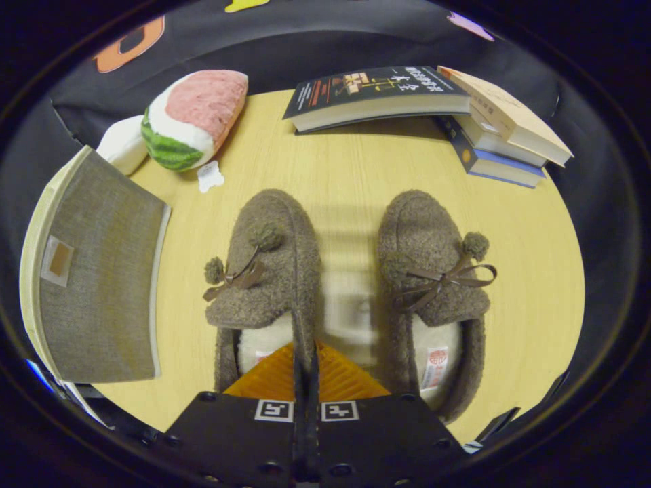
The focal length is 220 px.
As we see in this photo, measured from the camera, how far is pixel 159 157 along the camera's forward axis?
20.4 cm

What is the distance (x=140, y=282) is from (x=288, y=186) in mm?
234

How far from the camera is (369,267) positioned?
206mm

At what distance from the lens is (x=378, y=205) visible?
236mm

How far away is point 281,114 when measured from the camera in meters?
0.332

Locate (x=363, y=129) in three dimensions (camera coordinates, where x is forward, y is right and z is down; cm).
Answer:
(29.7, 6.2, -20.7)

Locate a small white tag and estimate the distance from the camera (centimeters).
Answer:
(209, 176), 27.1 centimeters

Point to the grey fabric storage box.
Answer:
(98,285)

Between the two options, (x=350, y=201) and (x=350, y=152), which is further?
(x=350, y=152)

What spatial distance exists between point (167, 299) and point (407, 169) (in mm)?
358

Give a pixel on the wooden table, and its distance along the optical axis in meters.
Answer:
[343, 162], 0.269 meters

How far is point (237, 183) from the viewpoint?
0.268 meters

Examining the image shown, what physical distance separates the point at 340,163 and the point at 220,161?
0.185 meters

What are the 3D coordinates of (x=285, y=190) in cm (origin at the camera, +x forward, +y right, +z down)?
(25.6, -4.8, -7.5)

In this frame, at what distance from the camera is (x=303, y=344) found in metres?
0.118

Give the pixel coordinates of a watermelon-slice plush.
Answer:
(194, 118)

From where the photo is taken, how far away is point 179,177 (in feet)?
0.936

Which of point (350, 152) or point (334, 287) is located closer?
point (334, 287)

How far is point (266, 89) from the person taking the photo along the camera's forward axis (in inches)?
17.71

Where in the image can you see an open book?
(377, 95)

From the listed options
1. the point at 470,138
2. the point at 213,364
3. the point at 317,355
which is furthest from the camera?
the point at 470,138

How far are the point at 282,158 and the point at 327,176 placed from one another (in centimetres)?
7.7
